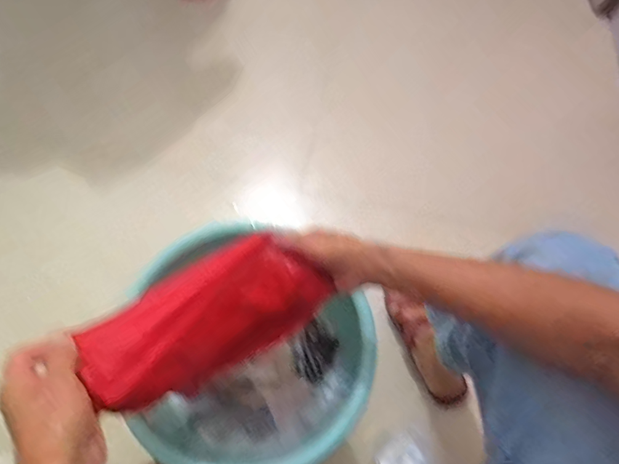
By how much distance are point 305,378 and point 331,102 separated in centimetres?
68.7

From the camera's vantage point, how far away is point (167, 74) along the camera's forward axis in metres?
1.13

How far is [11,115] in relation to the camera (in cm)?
106.4

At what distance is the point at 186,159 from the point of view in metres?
1.10

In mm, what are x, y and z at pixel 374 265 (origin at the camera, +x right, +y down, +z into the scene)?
(65, 34, 428)

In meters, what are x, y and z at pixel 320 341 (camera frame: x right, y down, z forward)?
(0.017, 0.173, 0.669)

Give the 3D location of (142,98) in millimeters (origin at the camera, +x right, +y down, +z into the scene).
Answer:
(-450, -359, 1115)

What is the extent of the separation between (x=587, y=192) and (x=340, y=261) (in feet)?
2.64

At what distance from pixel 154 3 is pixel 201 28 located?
185 mm

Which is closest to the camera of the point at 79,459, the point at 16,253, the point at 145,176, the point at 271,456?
the point at 79,459

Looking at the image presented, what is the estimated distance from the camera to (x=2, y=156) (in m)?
1.03

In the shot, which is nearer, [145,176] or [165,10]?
[145,176]

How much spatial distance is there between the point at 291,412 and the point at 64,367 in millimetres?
388

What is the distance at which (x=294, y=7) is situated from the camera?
45.55 inches

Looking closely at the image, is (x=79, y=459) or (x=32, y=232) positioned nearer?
(x=79, y=459)

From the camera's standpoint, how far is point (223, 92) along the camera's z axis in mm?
1119

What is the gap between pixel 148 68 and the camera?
44.75 inches

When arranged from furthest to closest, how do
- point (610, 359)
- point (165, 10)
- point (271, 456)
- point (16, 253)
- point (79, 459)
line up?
point (165, 10) > point (16, 253) > point (271, 456) > point (610, 359) > point (79, 459)

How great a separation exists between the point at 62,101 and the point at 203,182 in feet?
1.45

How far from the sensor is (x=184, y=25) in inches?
46.92

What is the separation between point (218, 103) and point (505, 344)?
95.0 cm

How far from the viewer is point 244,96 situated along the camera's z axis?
1105mm

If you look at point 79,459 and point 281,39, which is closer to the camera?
point 79,459
